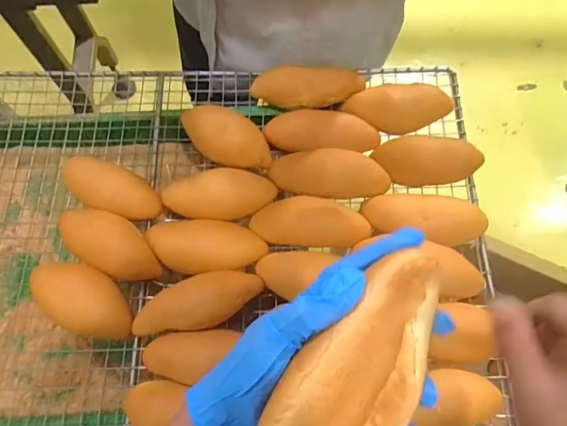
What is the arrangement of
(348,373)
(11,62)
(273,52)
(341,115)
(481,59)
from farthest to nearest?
(481,59) > (11,62) > (273,52) > (341,115) > (348,373)

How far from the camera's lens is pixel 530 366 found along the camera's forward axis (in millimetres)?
214

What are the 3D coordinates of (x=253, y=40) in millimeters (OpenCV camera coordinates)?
(-43, -250, 629)

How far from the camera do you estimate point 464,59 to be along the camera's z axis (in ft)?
5.87

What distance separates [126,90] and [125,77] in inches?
0.98

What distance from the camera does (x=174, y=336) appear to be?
1.628ft

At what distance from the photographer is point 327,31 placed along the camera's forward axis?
63.1 cm

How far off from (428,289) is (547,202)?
1.55 m

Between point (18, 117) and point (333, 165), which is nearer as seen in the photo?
point (333, 165)

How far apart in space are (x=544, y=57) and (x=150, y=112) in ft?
5.57

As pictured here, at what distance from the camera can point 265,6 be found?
57.7cm

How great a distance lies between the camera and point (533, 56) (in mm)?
1721

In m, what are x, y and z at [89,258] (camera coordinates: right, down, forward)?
(-0.232, 0.055, 0.512)

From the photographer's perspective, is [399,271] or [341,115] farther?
[341,115]

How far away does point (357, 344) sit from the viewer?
8.46 inches

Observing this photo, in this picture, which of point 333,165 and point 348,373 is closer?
point 348,373

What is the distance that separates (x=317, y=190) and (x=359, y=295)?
0.34m

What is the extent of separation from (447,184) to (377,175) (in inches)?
4.11

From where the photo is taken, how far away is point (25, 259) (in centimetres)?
62.7

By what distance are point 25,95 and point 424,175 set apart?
22.97 inches

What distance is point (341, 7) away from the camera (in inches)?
24.03

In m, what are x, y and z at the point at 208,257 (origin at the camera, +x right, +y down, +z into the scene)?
(-0.095, 0.057, 0.544)

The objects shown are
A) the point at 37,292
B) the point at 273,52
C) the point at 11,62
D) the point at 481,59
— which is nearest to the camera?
the point at 37,292
